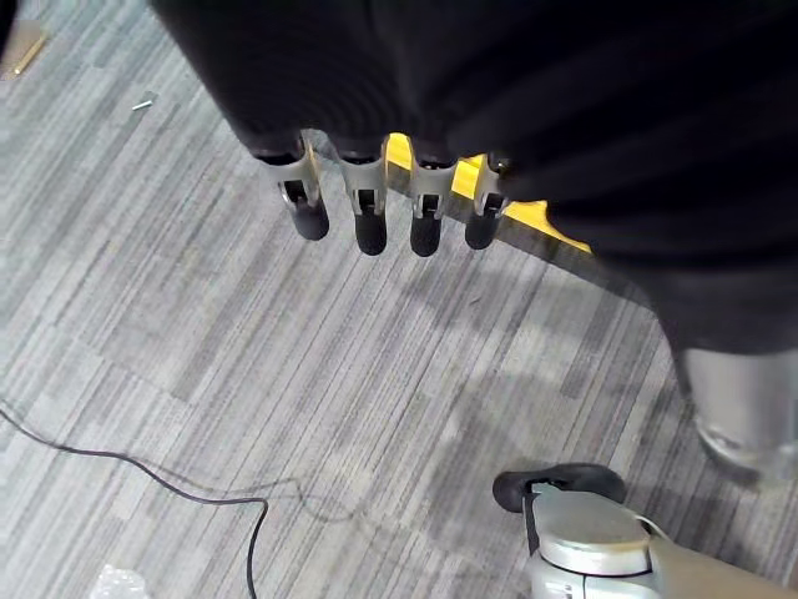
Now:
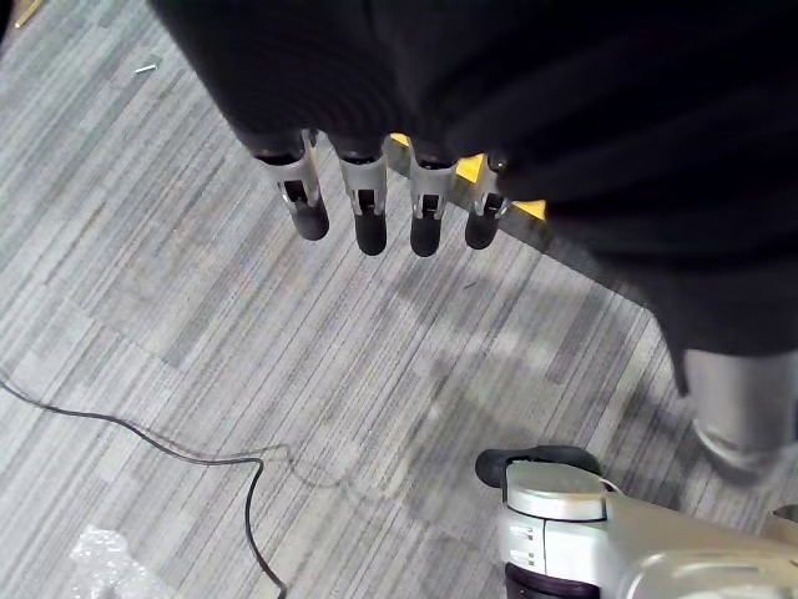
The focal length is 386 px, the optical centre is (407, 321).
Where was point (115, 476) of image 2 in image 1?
[130, 514]
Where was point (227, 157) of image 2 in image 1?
[226, 188]
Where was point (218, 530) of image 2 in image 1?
[234, 566]
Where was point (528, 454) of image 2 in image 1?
[547, 476]
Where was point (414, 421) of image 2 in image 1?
[427, 444]
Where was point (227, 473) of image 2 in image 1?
[240, 508]
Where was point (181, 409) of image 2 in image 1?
[192, 444]
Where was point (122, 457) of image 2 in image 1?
[136, 495]
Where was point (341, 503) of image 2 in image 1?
[356, 534]
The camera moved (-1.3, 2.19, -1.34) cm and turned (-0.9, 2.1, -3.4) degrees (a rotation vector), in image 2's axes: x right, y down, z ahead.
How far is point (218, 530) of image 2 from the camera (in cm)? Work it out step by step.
In image 1: (234, 566)
Lens distortion: small
Corrected for the turn = (234, 566) rotated by (0.9, -2.1, 3.4) degrees = (204, 551)
Disparity in y = 551 - 530 = 21 px
Pixels from centre = 551 - 321 = 230 px
Depth = (focal length * move down - pixels from centre * move ahead) / disparity = (386 * 2.19 - 230 * (-1.34)) / 21 = (845.34 - (-308.2)) / 21 = 1153.54 / 21 = 54.9 cm
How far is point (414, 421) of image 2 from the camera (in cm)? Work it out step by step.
In image 1: (427, 444)
Lens distortion: small
Corrected for the turn = (427, 444) rotated by (0.9, -2.1, 3.4) degrees = (406, 438)
Disparity in y = 438 - 421 = 17 px
Pixels from centre = 438 - 321 = 117 px
Depth = (focal length * move down - pixels from centre * move ahead) / disparity = (386 * 2.19 - 117 * (-1.34)) / 17 = (845.34 - (-156.78)) / 17 = 1002.12 / 17 = 58.9 cm
